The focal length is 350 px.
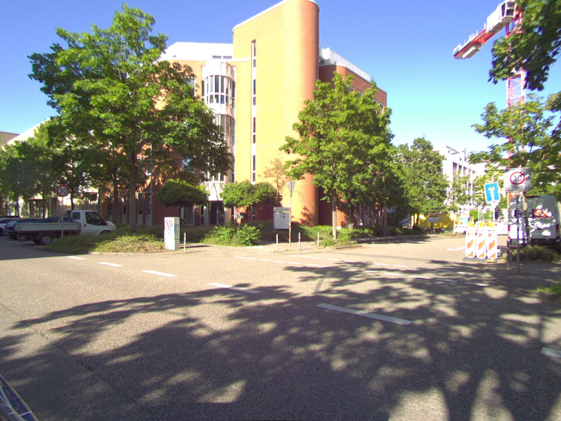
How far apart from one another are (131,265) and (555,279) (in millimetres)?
11434

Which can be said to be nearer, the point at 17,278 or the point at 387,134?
the point at 17,278

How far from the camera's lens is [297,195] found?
29.6 metres

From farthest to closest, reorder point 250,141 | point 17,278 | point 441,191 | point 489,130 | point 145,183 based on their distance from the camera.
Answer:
point 441,191 > point 250,141 > point 145,183 > point 489,130 > point 17,278

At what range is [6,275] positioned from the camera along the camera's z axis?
8490 millimetres

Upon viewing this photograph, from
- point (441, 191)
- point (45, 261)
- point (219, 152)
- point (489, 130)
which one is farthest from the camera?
point (441, 191)

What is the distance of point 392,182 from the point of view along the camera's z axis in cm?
2759

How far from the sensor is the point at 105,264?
35.8 ft

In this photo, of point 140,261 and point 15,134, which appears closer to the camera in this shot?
point 140,261

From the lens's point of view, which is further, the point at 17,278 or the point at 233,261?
the point at 233,261

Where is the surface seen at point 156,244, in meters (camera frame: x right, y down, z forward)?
(-5.90, 1.54, 16.48)

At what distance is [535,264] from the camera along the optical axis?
12.3 m

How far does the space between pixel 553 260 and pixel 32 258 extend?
1878 centimetres

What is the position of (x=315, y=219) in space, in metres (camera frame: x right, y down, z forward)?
(3.00, 0.72, 30.30)

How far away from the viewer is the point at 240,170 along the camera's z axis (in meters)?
33.1

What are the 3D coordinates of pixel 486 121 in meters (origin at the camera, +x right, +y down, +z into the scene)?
(8.29, -3.49, 14.21)

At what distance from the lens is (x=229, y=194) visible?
27982 millimetres

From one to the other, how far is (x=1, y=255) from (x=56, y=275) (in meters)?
7.13

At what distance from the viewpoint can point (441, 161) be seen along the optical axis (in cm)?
3845

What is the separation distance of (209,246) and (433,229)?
36.3 meters

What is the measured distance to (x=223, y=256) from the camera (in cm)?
1378

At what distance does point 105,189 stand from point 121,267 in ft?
94.8

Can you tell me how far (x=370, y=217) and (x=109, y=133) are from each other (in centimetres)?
2540
